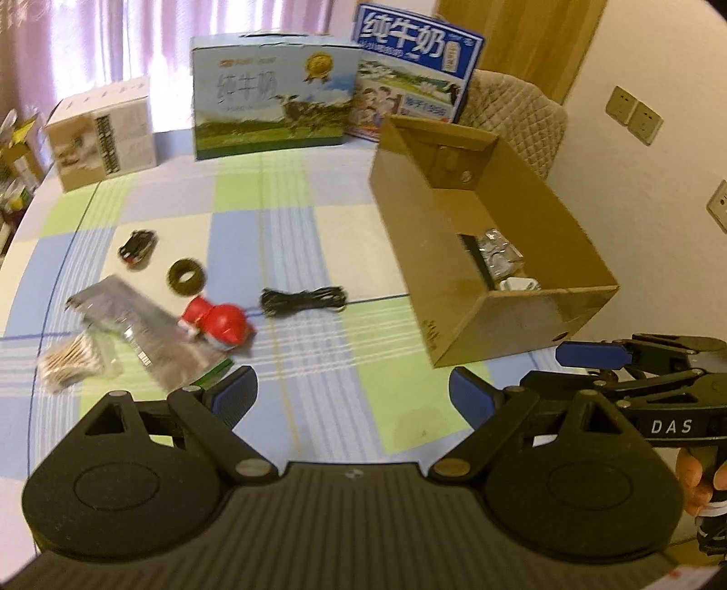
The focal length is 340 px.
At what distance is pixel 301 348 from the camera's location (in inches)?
13.33

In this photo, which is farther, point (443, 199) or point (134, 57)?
point (134, 57)

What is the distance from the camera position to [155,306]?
1.006 ft

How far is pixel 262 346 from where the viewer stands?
33.1 cm

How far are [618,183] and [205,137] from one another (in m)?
0.951

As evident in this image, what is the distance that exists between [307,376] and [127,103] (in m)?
0.464

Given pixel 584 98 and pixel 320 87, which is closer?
pixel 320 87

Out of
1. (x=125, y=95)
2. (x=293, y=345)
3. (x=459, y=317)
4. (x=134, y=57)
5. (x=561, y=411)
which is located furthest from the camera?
(x=134, y=57)

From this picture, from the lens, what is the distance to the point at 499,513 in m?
0.045

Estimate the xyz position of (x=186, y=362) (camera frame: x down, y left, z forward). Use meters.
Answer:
(0.064, 0.150, 0.271)

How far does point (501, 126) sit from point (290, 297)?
0.688 m

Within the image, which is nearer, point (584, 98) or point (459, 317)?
point (459, 317)

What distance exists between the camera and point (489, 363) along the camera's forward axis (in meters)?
0.366

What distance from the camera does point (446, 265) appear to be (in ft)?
1.018

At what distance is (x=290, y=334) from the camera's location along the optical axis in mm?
346

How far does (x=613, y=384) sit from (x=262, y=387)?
28.1cm

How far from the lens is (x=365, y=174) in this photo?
1.830 ft

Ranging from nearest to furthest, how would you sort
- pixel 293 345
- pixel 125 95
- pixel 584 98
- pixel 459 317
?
pixel 459 317
pixel 293 345
pixel 125 95
pixel 584 98

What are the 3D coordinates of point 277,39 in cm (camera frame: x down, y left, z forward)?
(-39.4, 12.0, 41.7)

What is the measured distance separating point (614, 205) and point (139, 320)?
1012 millimetres

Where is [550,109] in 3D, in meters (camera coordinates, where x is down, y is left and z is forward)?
(-0.487, -0.528, 0.705)

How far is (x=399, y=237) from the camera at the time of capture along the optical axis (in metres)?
0.424

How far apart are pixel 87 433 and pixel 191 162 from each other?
54.3cm
